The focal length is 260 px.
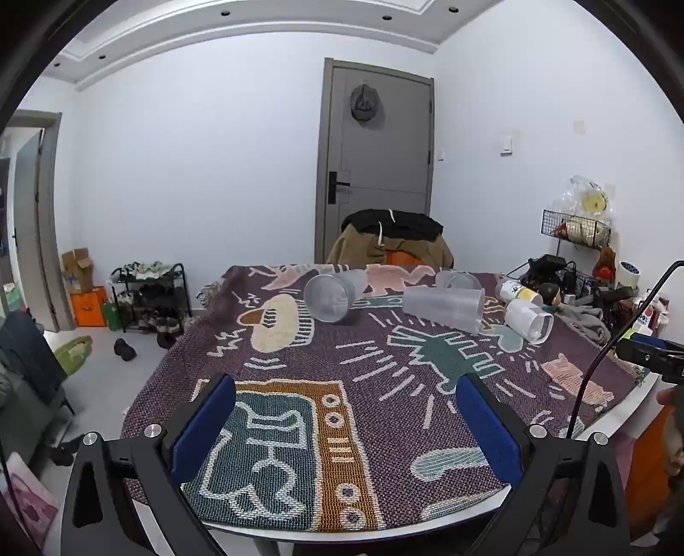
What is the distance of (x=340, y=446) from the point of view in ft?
0.74

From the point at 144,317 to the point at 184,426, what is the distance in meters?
2.18

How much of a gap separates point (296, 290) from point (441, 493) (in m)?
0.51

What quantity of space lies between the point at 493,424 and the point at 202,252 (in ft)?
6.67

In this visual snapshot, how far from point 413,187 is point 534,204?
1089mm

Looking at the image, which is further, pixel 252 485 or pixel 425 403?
pixel 425 403

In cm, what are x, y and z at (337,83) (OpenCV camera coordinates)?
(-5.3, -155.2, 144.5)

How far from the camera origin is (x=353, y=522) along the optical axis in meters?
0.15

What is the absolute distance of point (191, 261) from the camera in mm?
1744

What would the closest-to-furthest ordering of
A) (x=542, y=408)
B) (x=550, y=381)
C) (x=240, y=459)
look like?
(x=240, y=459), (x=542, y=408), (x=550, y=381)

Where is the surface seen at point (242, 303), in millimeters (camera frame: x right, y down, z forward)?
(-208, 14, 510)

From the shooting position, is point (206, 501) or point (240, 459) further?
point (240, 459)

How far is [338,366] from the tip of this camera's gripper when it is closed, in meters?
0.23

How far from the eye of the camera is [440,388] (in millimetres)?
309

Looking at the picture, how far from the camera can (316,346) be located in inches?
15.53

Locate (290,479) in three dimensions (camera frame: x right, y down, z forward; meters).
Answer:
(-0.046, 0.157, 0.185)

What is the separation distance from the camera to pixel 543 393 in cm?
27.1

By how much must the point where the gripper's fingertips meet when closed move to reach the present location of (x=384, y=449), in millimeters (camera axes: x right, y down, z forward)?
(39, 112, 92)

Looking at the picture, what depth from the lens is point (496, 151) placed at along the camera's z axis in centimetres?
110.2

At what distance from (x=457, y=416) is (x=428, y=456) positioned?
0.234 ft

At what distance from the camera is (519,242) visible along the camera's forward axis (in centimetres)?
105.8

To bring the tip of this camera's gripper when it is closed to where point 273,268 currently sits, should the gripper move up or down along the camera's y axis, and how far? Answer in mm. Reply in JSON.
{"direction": "up", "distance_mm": 108}

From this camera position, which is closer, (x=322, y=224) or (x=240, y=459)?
(x=240, y=459)

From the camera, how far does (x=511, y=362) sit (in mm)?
353

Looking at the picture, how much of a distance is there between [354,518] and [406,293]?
0.41 meters

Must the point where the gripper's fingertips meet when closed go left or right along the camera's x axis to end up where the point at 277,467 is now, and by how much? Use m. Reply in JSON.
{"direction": "left", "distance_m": 0.060}

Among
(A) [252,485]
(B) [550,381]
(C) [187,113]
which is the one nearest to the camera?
(A) [252,485]
